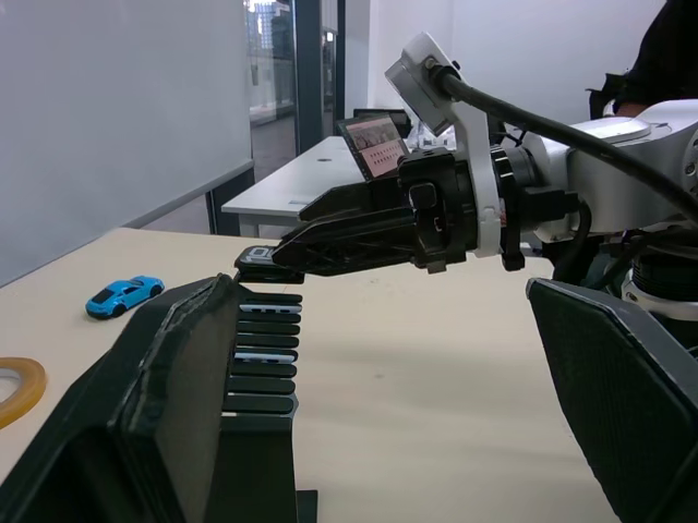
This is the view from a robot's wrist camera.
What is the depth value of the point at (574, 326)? About 82 mm.
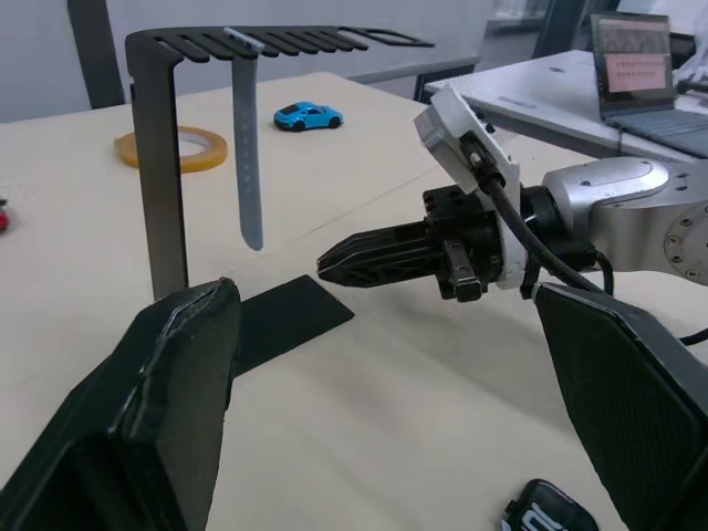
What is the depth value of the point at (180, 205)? About 171 mm.
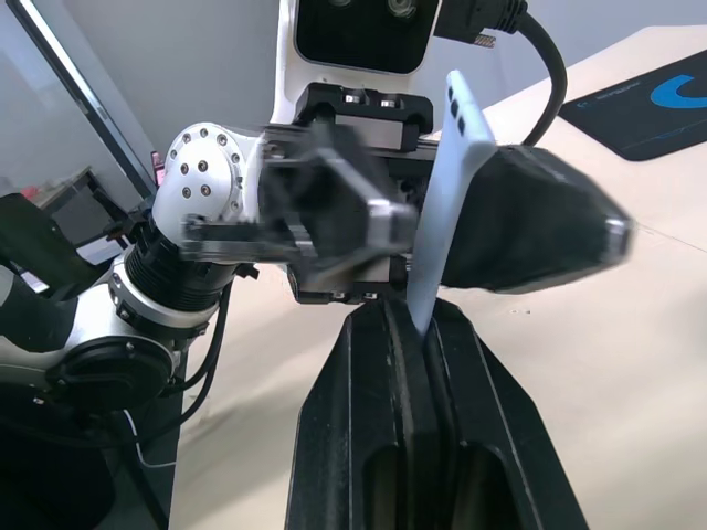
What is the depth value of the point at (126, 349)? About 250 mm.
